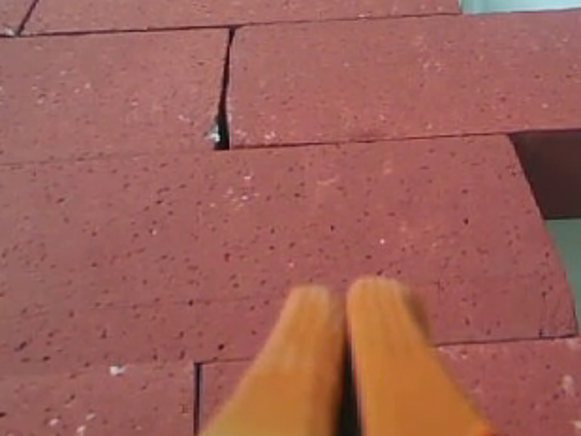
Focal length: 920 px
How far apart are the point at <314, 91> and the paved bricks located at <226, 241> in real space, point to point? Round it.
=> approximately 11cm
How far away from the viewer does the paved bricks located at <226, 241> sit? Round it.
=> approximately 35cm
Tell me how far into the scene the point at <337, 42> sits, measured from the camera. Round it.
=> approximately 47cm
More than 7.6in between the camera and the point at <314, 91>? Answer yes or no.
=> yes
